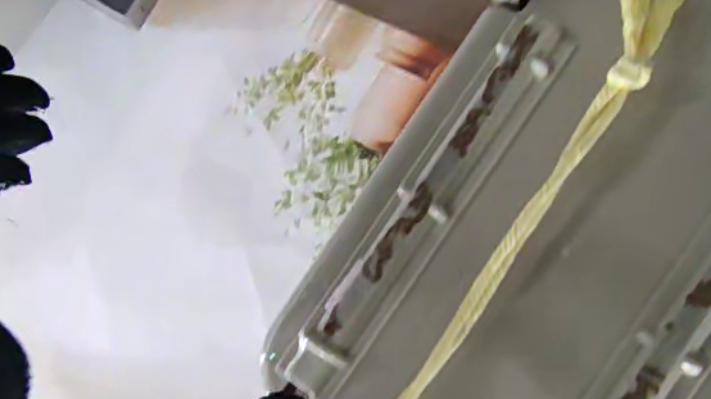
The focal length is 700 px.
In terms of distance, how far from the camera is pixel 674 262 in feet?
0.833

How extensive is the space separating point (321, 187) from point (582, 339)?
39.7 centimetres

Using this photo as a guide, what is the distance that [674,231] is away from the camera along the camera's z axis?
255 millimetres

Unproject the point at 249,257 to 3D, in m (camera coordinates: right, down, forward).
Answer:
(-0.095, 0.053, 0.625)

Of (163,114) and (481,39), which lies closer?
(481,39)

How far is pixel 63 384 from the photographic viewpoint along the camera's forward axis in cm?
63.0

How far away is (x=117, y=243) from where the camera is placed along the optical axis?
0.680 metres

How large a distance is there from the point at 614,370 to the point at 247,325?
0.391 meters

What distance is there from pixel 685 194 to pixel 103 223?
22.69 inches

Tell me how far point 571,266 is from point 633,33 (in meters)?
0.096

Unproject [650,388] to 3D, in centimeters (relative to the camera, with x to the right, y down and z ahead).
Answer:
(10.6, 6.8, 25.0)

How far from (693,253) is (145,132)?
0.588m

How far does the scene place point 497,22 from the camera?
321 mm

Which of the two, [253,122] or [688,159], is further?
[253,122]

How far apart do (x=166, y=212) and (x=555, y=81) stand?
472mm

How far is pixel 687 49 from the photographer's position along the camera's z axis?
0.895ft

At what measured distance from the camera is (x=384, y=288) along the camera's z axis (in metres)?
0.297

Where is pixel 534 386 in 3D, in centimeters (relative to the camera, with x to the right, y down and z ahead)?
(6.6, 7.0, 25.7)

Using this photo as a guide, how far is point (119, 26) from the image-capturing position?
79.8 cm

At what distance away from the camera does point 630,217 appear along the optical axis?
0.851 feet
